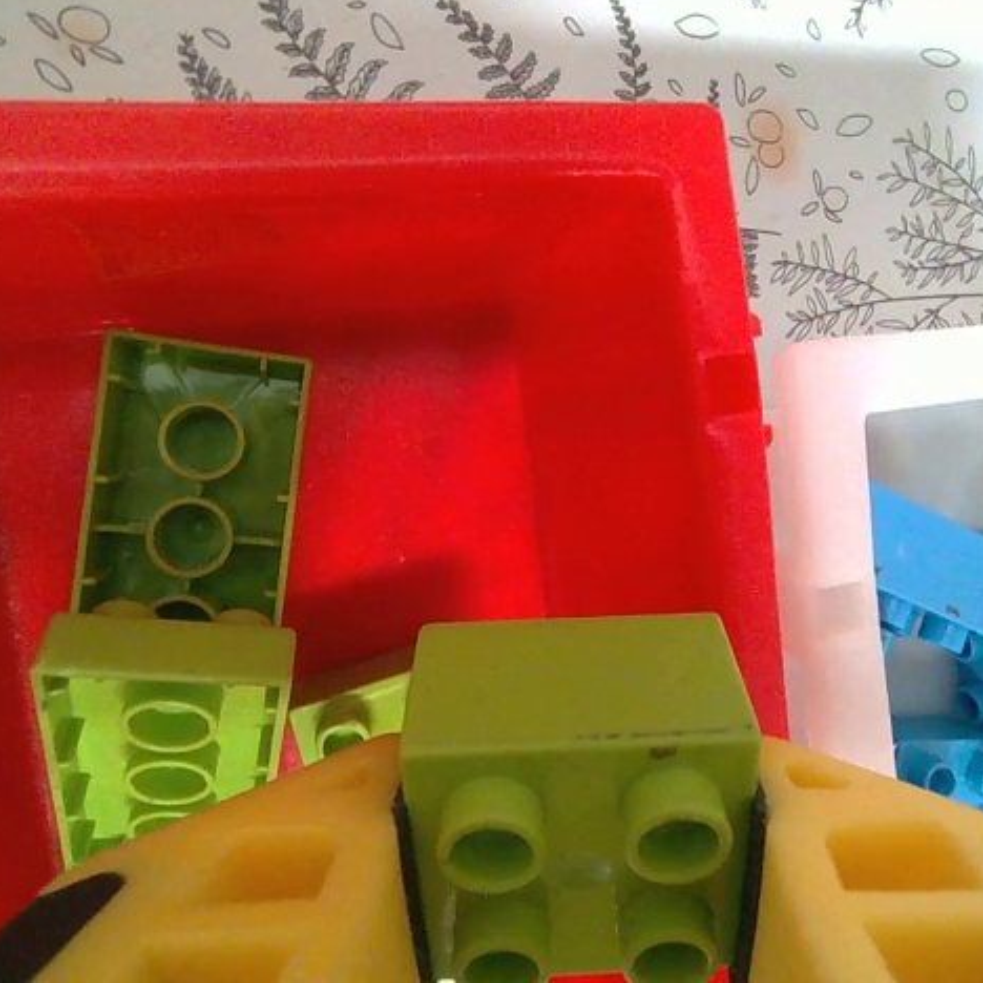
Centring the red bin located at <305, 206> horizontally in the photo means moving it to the right.
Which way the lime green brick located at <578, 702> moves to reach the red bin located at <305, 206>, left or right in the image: left.
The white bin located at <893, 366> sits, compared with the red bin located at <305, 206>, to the right in the photo.
